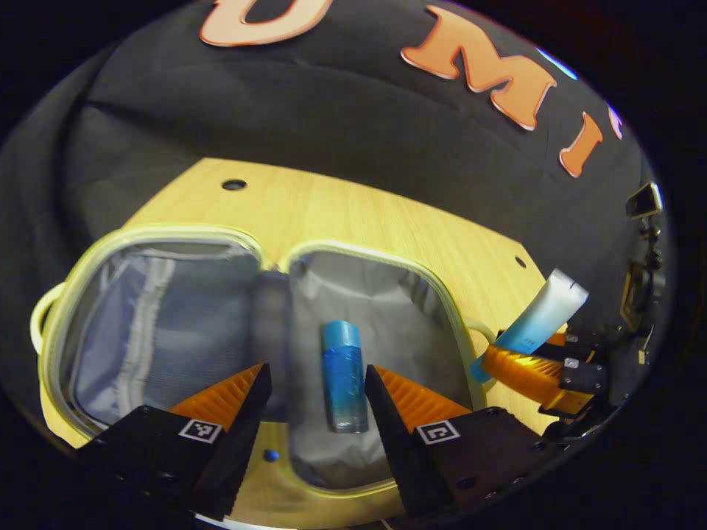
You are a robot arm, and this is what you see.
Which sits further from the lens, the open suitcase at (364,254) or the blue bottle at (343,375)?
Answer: The open suitcase.
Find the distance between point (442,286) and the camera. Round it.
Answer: ~31 centimeters.
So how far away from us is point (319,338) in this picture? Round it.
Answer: ~26 centimeters.
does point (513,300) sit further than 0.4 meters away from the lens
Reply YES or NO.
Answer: YES.
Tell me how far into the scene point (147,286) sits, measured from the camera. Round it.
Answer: ~20 centimeters.
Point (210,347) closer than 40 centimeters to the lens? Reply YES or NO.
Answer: YES.
